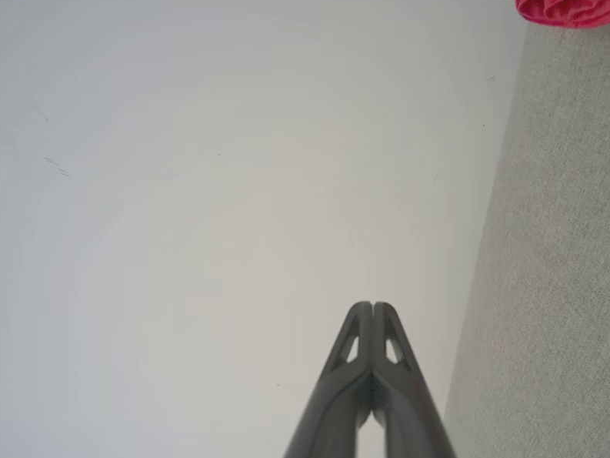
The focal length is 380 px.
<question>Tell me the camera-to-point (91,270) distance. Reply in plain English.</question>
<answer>66.7 cm, roughly.</answer>
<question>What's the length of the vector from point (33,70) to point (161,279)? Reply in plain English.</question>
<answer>Close to 33.5 cm.</answer>
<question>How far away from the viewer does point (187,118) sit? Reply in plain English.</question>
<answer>Depth: 56.6 cm.</answer>
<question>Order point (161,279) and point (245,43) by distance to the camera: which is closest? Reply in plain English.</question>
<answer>Point (245,43), by the look of it.</answer>
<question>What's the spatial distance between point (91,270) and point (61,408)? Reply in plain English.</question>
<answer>Close to 32.6 cm.</answer>
